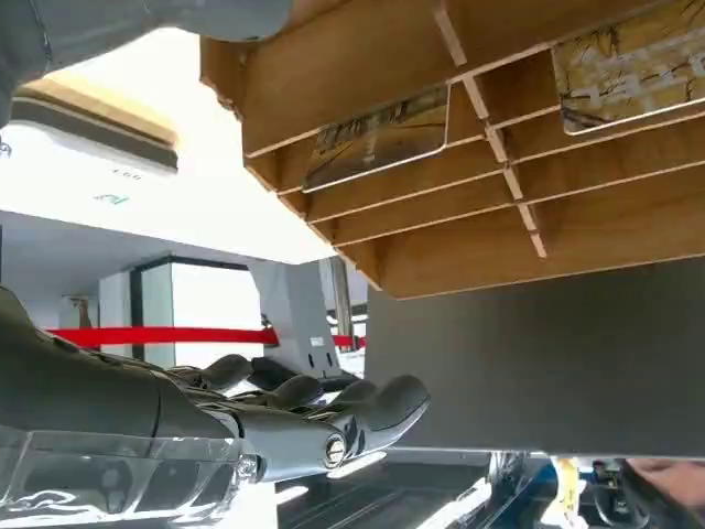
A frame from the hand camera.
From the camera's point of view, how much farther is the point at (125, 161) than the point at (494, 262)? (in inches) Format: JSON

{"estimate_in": 1.8}

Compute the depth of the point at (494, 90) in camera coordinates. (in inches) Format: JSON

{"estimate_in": 7.4}

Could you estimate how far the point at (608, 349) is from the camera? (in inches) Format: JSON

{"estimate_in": 11.7}

